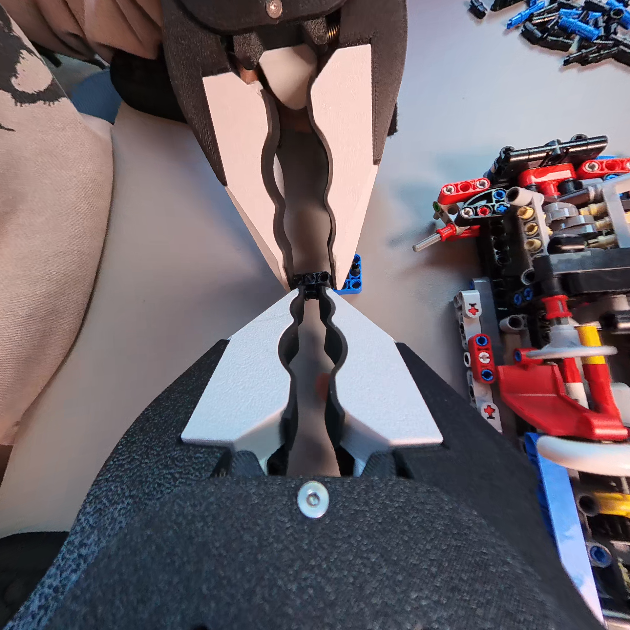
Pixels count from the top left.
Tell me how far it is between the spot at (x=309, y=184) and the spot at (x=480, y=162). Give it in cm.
I'd say 11.1 cm.

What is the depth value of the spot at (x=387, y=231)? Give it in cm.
Close to 17.0 cm.

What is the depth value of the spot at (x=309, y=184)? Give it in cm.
I'd say 18.9 cm.

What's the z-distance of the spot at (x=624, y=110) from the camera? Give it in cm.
It's roughly 15.7 cm from the lens.

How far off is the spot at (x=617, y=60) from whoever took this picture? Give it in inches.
Somewhere near 6.5 in.

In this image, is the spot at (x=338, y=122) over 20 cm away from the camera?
no

